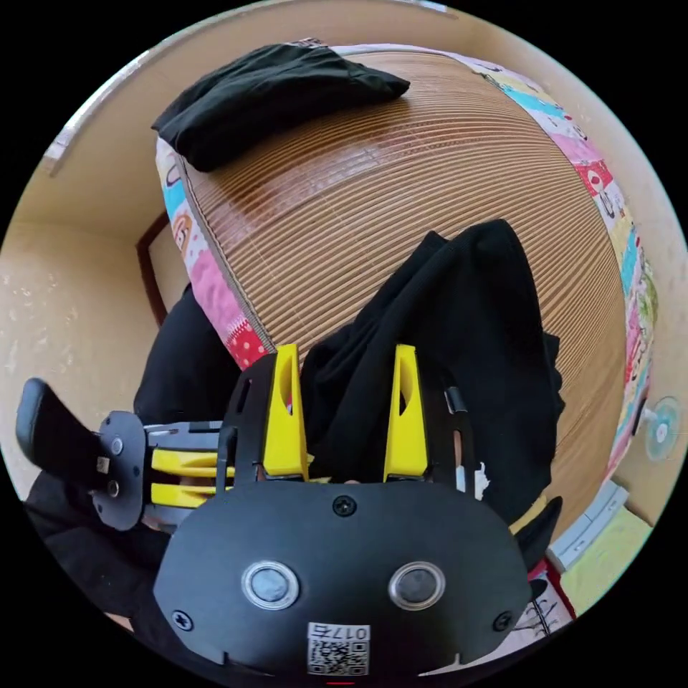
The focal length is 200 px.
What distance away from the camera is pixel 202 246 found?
0.797 ft
